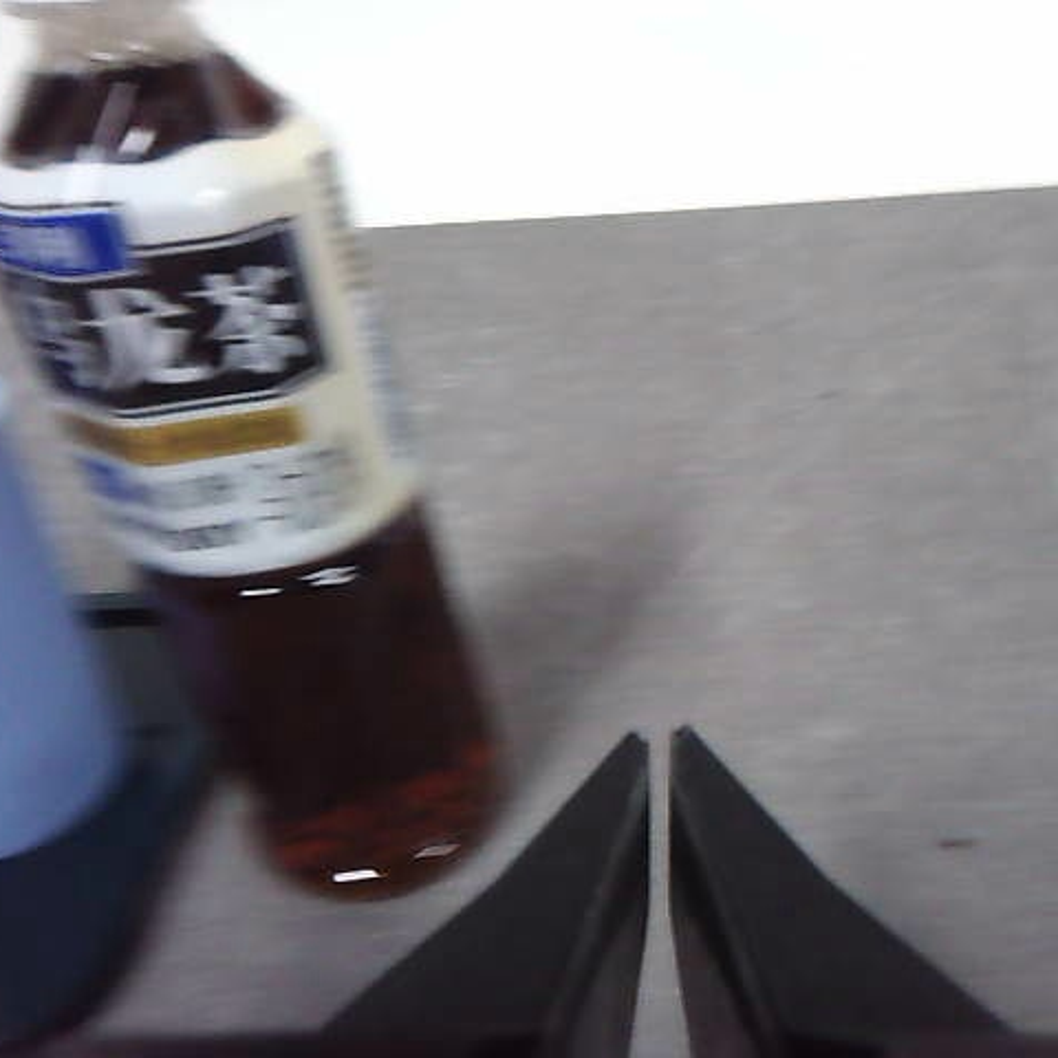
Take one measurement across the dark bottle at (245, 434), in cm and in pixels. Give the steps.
Physical size ≈ 5.6 cm
Endpoints: (91, 489), (387, 385)
Size in the image = √((387 - 91)² + (489 - 385)²) = 314 px
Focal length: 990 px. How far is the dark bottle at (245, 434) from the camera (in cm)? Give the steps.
Depth = focal length · physical size / size in the image = 990 · 5.6 / 314 = 17.7 cm
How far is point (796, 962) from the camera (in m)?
0.073
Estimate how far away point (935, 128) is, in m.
0.650
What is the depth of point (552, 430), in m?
0.435
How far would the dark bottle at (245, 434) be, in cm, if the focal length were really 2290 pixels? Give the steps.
Depth = focal length · physical size / size in the image = 2290 · 5.6 / 314 = 40.8 cm
